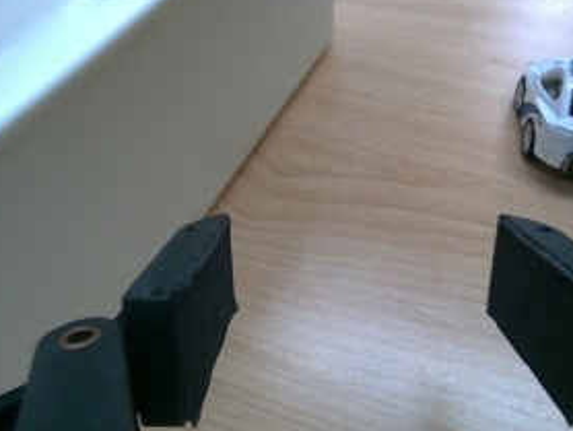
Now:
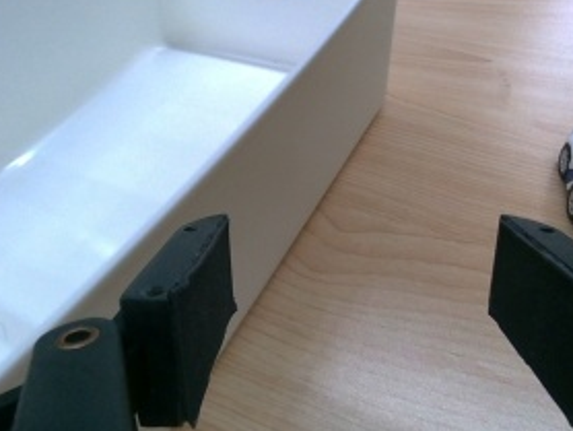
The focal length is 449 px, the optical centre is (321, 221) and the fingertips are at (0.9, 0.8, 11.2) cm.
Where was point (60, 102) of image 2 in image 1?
out of view
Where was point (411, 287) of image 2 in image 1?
[352, 232]
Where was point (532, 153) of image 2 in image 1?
[488, 90]
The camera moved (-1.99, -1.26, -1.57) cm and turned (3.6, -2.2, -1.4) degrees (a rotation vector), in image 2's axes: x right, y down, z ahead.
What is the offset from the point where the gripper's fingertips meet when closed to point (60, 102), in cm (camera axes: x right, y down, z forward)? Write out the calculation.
Same point in image 1: out of view, so can't triangulate
Depth ≈ 27.7 cm
Right of the camera ≈ -16.3 cm
Down from the camera ≈ -7.5 cm
Offset = (right, down, depth) - fingertips = (-16.3, -7.5, 27.7) - (0.9, 0.8, 11.2) = (-17.2, -8.3, 16.5) cm
If I closed now, would that point be between the fingertips? no
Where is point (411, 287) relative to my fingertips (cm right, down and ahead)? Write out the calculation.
Same point in image 1: (352, 232)
Lens distortion: small
Corrected for the turn = (352, 232) rotated by (-3.6, 2.2, 1.4) degrees = (369, 261)
Parallax in x = 369 - 411 = -42 px
Pixels from centre = 369 - 321 = 48 px
Depth = (focal length × move right - pixels from centre × move ahead) / parallax = (449 × (-1.99) - 48 × (-1.57)) / (-42) = (-893.51 - (-75.36)) / (-42) = -818.15 / (-42) = 19.5 cm
Right of the camera = (x - centre x) × depth / focal length = (411 - 321) × 19.5 / 449 = 3.9 cm
Down from the camera = (y - centre y) × depth / focal length = (287 - 221) × 19.5 / 449 = 2.9 cm
Offset = (right, down, depth) - fingertips = (3.9, 2.9, 19.5) - (0.9, 0.8, 11.2) = (3.0, 2.1, 8.3) cm
If I closed now, would that point be between the fingertips? no
